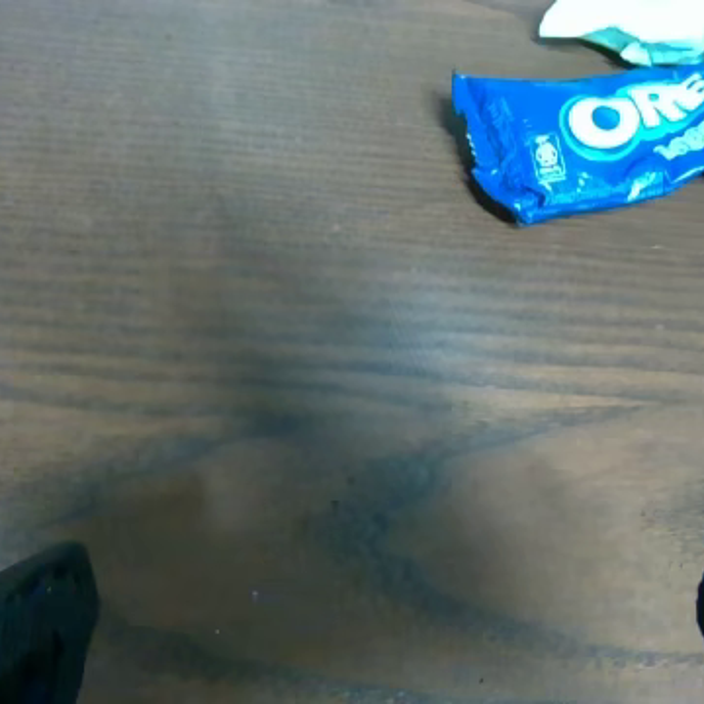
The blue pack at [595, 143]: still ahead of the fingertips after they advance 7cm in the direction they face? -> yes
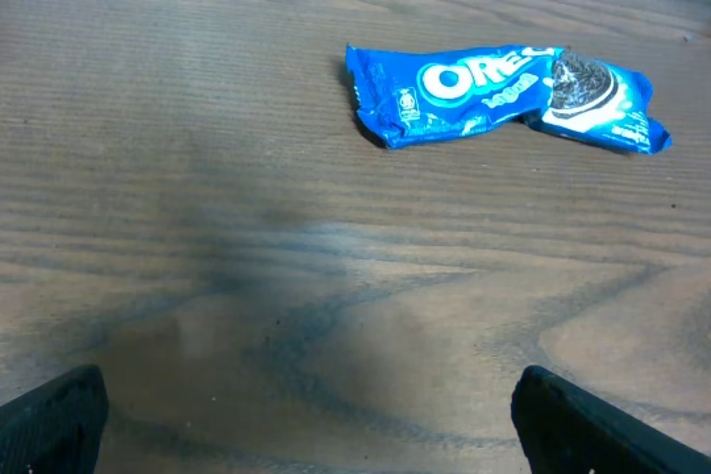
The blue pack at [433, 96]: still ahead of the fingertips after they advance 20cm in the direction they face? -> no
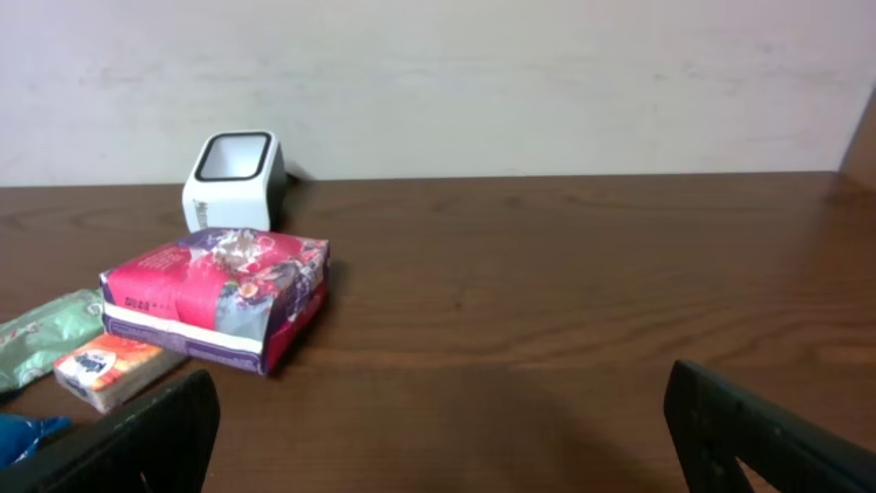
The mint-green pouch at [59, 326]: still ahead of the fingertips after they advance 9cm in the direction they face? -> yes
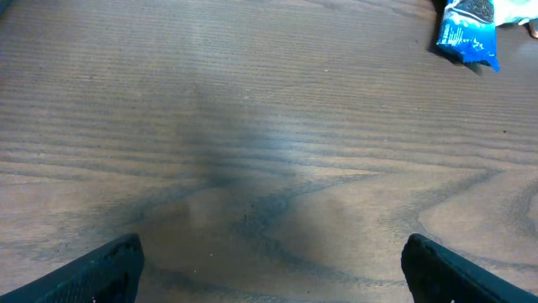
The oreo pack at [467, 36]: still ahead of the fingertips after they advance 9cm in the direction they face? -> yes
